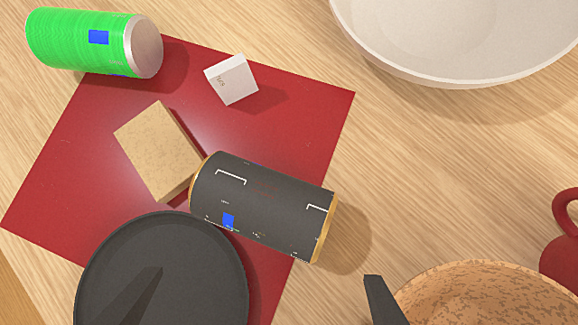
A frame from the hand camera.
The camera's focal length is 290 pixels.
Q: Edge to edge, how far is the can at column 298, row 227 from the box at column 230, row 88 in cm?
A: 6
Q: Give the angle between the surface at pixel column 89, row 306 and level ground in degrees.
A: 30
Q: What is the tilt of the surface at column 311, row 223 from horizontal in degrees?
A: 2
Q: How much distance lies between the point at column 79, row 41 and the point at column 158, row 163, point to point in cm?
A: 15
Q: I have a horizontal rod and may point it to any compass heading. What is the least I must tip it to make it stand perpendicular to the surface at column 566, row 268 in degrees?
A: 5
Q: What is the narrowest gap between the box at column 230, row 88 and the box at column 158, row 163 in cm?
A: 5
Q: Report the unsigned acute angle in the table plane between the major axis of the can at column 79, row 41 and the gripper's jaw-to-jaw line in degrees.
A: 8
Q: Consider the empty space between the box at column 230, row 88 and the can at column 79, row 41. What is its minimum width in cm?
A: 8
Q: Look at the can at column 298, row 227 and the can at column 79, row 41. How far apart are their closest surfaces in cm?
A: 13
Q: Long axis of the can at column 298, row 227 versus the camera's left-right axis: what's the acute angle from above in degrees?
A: 21
